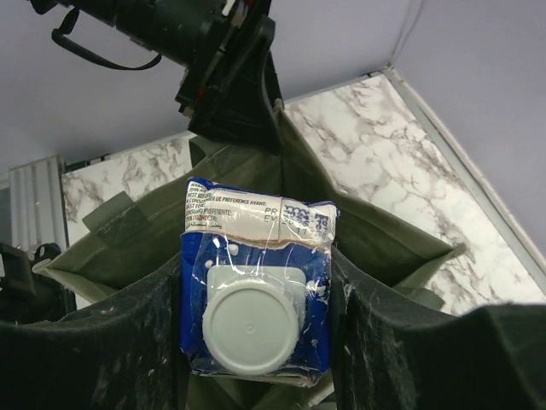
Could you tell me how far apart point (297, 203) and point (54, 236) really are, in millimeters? Roughly 621 mm
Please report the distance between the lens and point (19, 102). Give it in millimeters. Roughly 547 mm
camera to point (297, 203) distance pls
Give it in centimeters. Roughly 11.8 cm
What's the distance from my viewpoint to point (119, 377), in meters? Roughly 0.067 m
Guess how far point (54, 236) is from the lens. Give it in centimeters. Roughly 59.1 cm
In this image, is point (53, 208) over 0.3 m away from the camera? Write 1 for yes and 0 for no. 1
